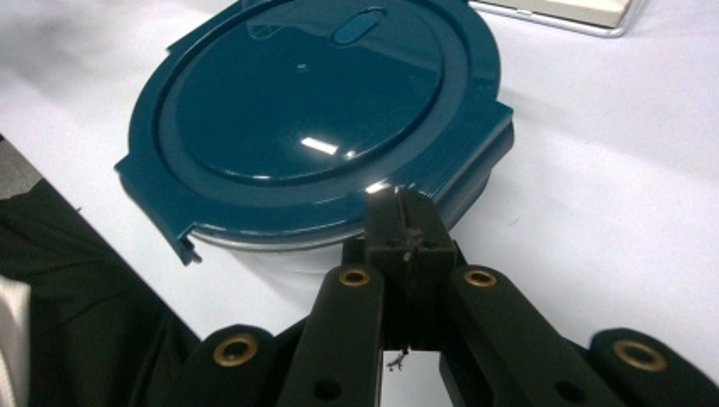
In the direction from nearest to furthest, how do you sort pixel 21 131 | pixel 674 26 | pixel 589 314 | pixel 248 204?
pixel 248 204, pixel 589 314, pixel 674 26, pixel 21 131

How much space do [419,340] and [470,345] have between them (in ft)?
0.062

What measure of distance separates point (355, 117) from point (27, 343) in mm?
255

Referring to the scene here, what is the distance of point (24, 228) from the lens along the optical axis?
29.7 centimetres

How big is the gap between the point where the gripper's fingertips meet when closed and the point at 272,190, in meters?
0.038

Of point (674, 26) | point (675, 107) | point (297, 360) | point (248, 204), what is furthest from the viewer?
point (674, 26)

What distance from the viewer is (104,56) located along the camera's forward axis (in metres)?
0.318

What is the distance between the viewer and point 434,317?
0.077 m

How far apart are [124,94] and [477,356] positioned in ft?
1.045

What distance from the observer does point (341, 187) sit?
0.112 m

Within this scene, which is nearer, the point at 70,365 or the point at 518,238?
the point at 518,238

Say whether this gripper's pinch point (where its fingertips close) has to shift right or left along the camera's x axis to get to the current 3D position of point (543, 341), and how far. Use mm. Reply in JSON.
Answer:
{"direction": "right", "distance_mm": 19}

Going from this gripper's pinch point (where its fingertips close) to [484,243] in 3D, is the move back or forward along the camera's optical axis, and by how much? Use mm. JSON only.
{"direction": "forward", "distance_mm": 54}

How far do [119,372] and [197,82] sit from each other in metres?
0.185

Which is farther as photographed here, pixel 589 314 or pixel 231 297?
pixel 231 297

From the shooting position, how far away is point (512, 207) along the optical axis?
6.84 inches

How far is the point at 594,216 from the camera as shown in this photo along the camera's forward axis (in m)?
0.164

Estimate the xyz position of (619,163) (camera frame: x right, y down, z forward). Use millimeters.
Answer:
(126, -19, 176)

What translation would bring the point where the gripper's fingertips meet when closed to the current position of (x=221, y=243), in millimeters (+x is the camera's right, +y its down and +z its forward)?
(-55, 7, 12)

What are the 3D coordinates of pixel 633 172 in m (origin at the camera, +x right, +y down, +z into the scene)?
(0.130, -0.015, 0.173)

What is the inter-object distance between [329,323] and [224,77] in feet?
0.469

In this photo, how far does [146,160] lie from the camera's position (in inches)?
5.93

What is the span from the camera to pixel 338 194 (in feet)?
0.359

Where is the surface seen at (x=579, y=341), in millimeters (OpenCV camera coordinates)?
(84, 53, 139)

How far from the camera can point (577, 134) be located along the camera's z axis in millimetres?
189

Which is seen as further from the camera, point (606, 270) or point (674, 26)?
point (674, 26)

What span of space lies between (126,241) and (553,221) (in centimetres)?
22.0
